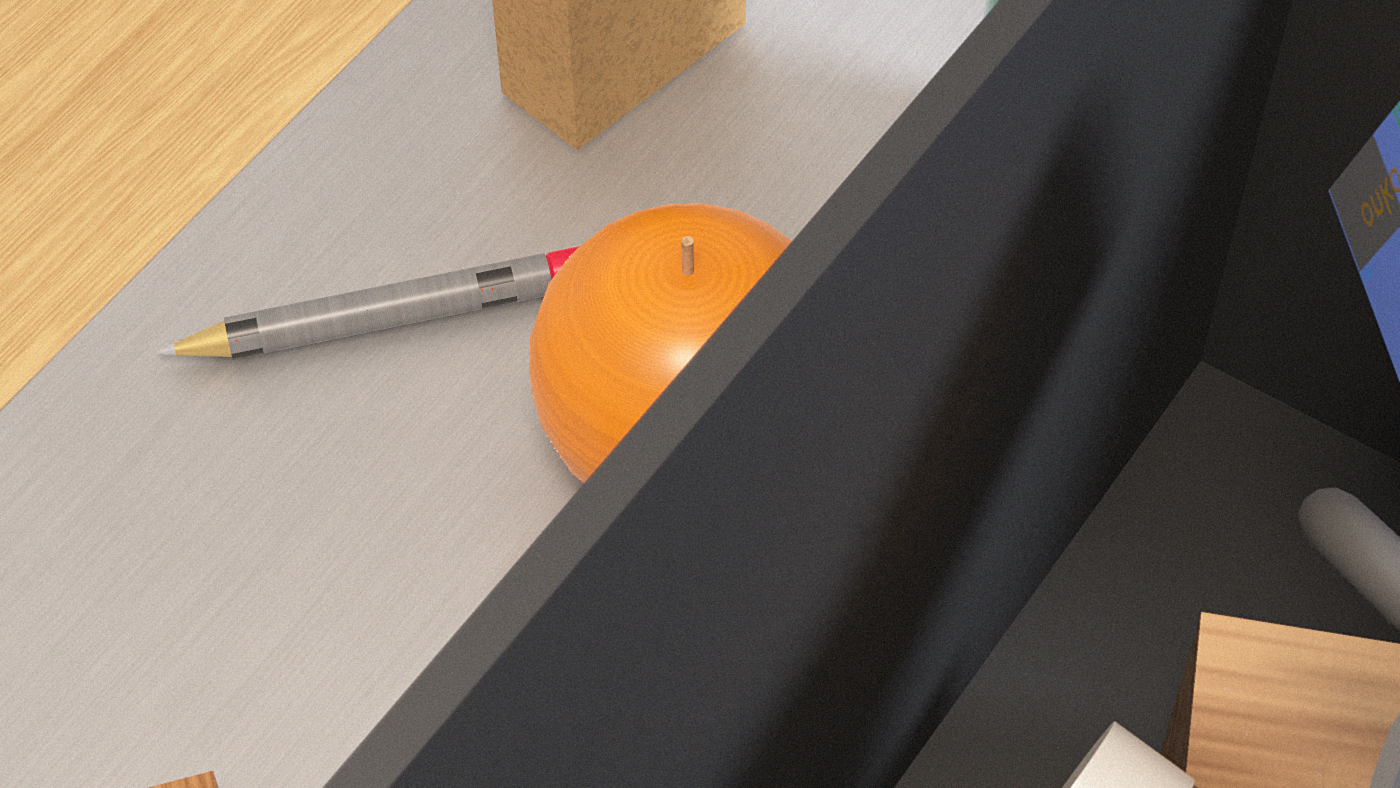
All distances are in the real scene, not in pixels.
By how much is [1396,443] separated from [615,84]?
0.21 m

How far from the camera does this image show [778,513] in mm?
386

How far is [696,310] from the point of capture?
1.783ft

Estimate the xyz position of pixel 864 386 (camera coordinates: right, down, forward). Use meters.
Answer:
(0.025, -0.001, 0.392)

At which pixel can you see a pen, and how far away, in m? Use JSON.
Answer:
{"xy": [374, 308], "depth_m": 0.614}

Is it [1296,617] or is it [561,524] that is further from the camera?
[1296,617]

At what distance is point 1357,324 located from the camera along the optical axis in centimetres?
57.0

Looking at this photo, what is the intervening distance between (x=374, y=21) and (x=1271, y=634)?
46.54 inches

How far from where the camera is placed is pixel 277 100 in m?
1.57

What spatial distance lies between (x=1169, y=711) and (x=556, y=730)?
0.24 metres

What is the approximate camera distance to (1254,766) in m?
0.48

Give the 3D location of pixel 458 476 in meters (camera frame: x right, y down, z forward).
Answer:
(-0.056, 0.019, 0.597)

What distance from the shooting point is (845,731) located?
1.595 feet

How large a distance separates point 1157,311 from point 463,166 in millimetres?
193

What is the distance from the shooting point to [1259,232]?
56.8 cm

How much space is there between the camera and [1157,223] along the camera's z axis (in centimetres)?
50.6

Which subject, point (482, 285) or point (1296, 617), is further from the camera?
point (482, 285)

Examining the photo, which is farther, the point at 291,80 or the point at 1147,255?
the point at 291,80
